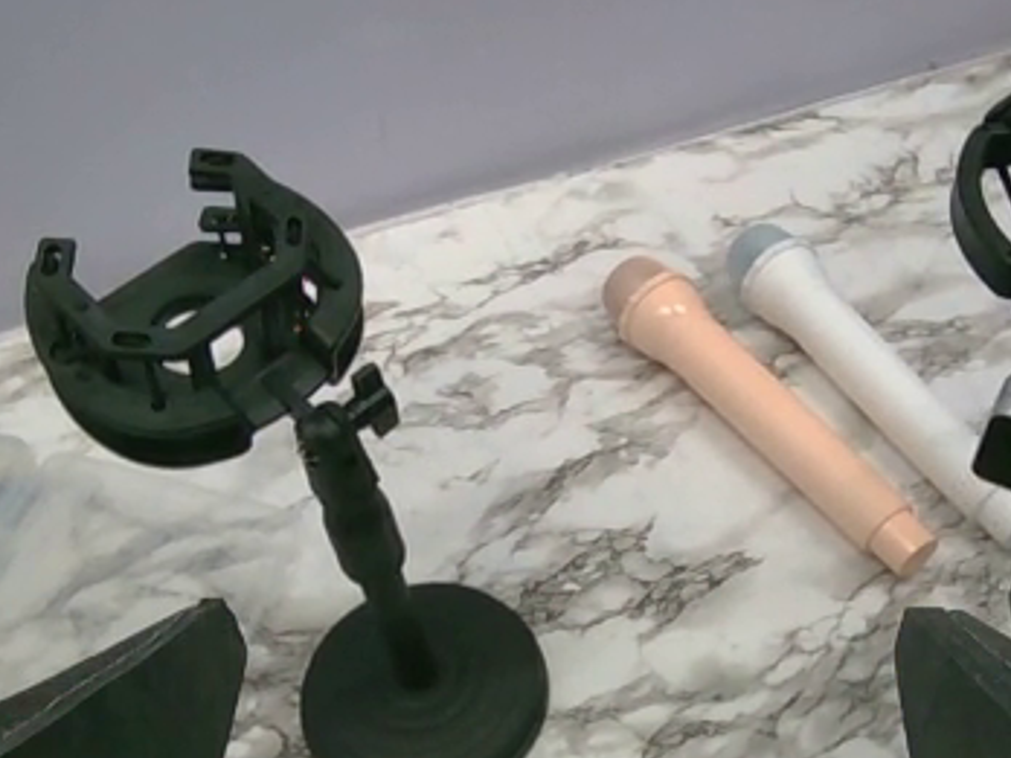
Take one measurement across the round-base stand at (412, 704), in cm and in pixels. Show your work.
Physical size ≈ 10.6 cm
Edges: (309, 743), (540, 656)
Apparent size = sqrt((540 - 309)^2 + (743 - 656)^2) = 247 px
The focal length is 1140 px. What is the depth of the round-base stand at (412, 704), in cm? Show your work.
Depth = focal length * physical size / apparent size = 1140 * 10.6 / 247 = 48.9 cm
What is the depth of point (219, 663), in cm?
14.3
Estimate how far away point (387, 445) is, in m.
0.61
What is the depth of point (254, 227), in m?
0.39
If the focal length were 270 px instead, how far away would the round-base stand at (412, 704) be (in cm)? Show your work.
Depth = focal length * physical size / apparent size = 270 * 10.6 / 247 = 11.6 cm
